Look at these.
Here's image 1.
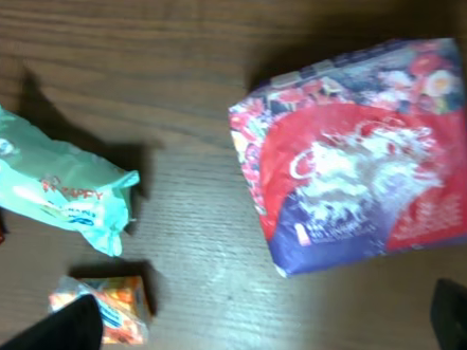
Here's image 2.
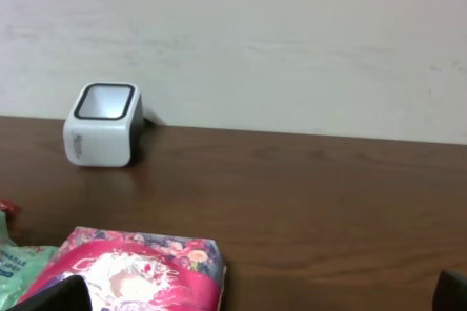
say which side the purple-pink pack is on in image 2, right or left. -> Left
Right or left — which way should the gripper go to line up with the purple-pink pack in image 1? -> Right
